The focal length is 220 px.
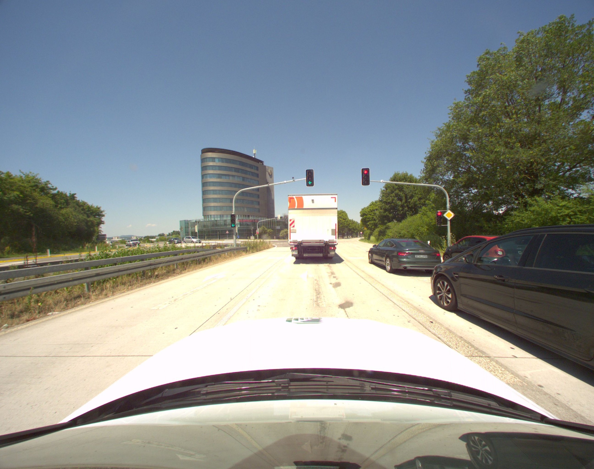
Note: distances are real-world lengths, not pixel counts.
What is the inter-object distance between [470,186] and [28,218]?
46.5 metres

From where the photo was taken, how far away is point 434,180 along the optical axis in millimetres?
20470

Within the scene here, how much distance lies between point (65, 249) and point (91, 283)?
34.0m

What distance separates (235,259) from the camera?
14604mm

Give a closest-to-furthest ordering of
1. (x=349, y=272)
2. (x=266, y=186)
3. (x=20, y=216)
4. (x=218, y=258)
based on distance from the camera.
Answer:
(x=349, y=272) → (x=218, y=258) → (x=266, y=186) → (x=20, y=216)

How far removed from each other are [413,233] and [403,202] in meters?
13.5

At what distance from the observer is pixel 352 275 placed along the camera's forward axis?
834 centimetres

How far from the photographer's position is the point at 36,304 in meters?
4.92

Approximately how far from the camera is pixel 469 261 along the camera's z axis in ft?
12.6

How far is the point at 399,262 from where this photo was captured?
27.1 feet

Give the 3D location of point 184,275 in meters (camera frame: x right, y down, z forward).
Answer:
(-4.59, 1.66, 8.75)

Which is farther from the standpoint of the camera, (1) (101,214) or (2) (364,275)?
(1) (101,214)

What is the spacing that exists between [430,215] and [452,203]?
379 inches

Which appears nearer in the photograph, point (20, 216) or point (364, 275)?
point (364, 275)

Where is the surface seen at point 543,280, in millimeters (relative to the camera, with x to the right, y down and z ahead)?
(2888, 551, 2643)

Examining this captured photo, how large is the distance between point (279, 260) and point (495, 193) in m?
14.3

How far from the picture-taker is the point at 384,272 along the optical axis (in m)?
8.87

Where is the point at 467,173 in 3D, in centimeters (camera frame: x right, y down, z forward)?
(1410, -502, 1882)

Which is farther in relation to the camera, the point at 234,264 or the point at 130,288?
the point at 234,264

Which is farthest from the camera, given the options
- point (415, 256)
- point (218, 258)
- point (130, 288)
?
point (218, 258)

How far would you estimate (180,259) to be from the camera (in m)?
9.92

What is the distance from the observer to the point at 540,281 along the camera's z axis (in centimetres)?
268

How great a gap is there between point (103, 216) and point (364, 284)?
69.2 meters
